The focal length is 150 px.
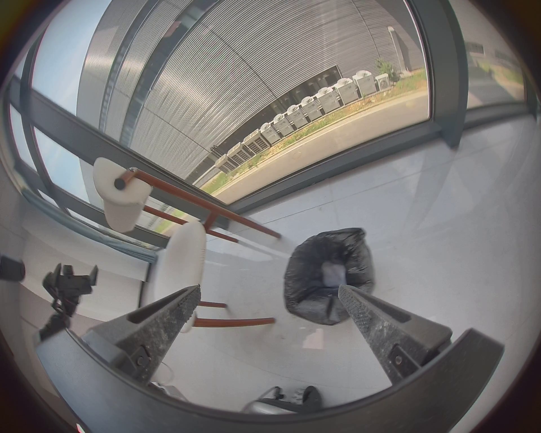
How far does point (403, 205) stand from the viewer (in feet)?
1.50

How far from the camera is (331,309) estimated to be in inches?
11.88

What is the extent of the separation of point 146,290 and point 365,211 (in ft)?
11.14

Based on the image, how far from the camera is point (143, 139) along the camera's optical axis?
0.58m

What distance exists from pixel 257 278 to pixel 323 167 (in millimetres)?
686

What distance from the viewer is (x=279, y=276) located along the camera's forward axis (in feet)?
2.25

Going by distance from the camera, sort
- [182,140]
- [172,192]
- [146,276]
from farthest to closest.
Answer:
1. [146,276]
2. [182,140]
3. [172,192]

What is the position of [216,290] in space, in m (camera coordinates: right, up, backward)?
(-0.371, -0.506, -0.923)

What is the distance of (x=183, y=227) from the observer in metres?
0.53

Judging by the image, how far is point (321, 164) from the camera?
71.8cm

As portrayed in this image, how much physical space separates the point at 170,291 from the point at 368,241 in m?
0.74

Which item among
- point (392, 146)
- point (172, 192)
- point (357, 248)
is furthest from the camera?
point (392, 146)

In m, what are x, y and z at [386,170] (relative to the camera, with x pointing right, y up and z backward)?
(0.531, 0.210, -0.540)

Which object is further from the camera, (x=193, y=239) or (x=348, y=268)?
(x=193, y=239)

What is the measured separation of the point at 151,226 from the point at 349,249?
7.195ft

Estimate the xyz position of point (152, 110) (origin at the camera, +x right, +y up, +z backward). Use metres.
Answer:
(-0.529, 0.482, -0.452)

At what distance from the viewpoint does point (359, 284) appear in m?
0.29

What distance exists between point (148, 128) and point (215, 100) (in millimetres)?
396

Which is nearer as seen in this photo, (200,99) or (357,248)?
(357,248)

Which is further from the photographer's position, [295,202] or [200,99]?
[295,202]

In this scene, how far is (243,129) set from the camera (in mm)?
594

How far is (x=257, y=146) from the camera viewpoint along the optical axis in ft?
2.21

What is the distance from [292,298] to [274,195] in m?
0.61
